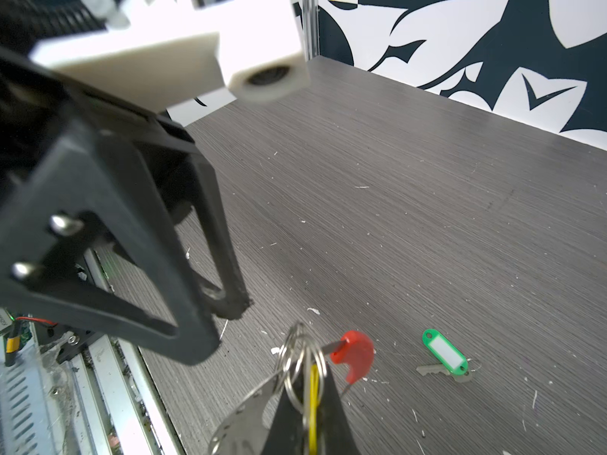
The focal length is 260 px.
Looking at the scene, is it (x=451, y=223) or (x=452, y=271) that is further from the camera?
(x=451, y=223)

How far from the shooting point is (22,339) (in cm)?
31.3

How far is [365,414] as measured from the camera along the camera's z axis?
243 mm

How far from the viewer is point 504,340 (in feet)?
0.878

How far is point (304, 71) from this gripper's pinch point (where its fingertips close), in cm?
10.5

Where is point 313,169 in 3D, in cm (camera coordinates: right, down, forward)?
(1.8, -9.9, 46.7)

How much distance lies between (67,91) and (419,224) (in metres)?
0.378

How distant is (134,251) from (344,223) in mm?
319

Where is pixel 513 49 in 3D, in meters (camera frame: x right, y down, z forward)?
(0.393, -0.311, 0.471)

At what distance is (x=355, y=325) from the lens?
294 mm

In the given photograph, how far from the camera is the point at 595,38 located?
39.6 cm

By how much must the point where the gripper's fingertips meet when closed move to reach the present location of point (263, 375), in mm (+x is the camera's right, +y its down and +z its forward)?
(-44, 98, 180)

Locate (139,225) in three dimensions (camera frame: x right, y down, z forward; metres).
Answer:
(-0.055, -0.001, 0.086)

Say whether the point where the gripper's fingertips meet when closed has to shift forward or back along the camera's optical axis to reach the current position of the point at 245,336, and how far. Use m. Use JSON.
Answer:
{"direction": "forward", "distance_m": 0.206}

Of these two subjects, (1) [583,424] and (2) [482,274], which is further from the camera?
(2) [482,274]

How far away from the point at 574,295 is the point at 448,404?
20.0 cm

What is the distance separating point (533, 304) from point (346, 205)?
10.11 inches

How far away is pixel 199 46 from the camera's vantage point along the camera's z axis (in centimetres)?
8.7

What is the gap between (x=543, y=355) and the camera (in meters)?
0.256

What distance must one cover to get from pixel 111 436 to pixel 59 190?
298 mm

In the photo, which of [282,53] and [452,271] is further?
[452,271]

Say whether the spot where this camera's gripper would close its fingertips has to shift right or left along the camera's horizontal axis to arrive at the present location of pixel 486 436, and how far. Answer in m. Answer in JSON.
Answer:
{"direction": "right", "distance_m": 0.164}

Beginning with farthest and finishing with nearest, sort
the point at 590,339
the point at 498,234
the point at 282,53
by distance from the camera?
the point at 498,234 > the point at 590,339 > the point at 282,53

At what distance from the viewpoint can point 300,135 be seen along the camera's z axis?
21.18 inches

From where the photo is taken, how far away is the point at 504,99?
1.705 ft

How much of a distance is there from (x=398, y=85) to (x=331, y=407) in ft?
2.310

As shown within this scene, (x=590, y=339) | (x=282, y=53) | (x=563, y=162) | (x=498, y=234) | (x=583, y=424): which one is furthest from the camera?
(x=563, y=162)
